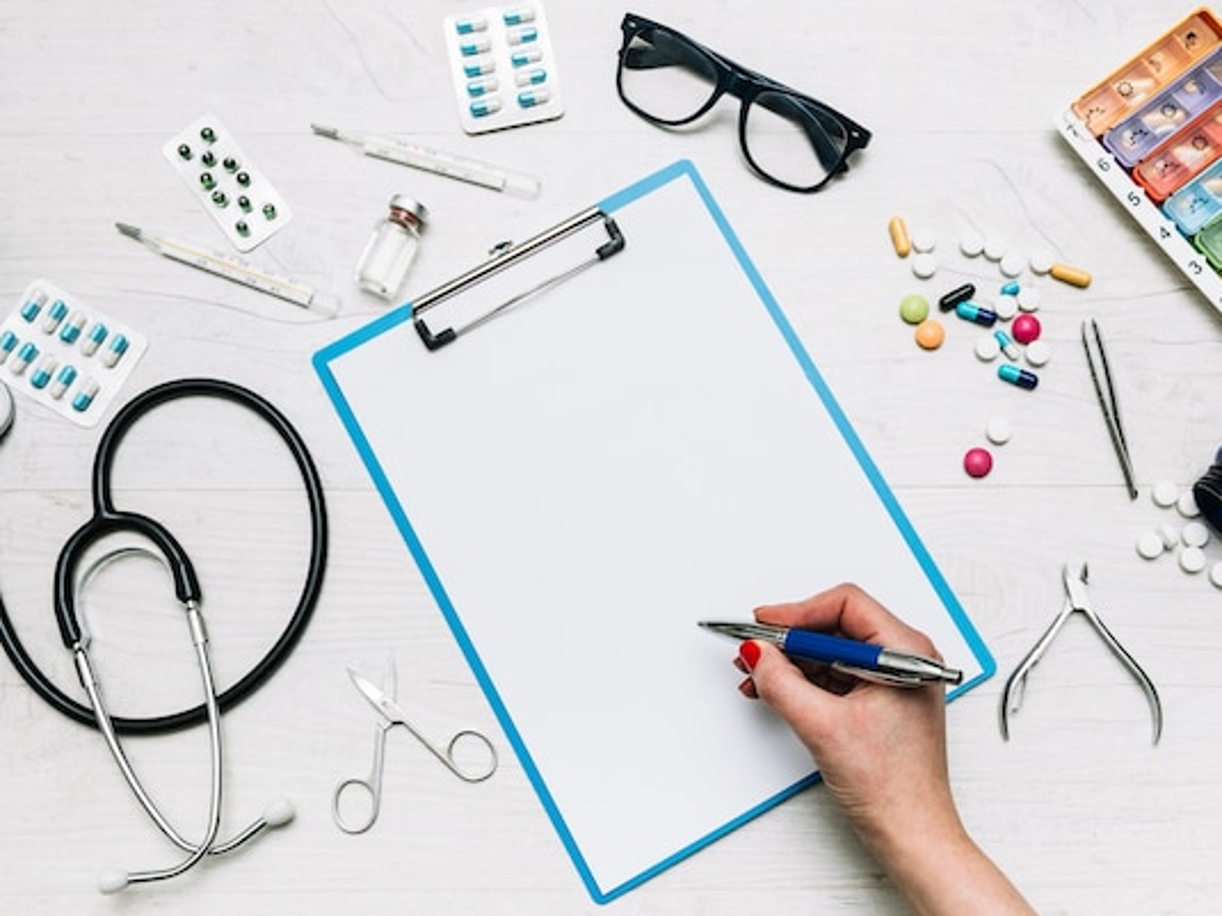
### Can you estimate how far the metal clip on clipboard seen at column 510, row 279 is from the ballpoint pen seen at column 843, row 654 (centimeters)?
27.4 centimeters

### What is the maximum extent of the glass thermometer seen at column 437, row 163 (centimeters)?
12.6 centimeters

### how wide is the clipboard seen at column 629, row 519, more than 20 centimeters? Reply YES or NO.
YES

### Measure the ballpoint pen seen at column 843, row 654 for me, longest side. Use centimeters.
12.7 centimeters

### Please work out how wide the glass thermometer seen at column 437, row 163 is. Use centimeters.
1.0 centimeters

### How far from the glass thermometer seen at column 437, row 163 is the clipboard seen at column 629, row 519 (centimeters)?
21.8 centimeters

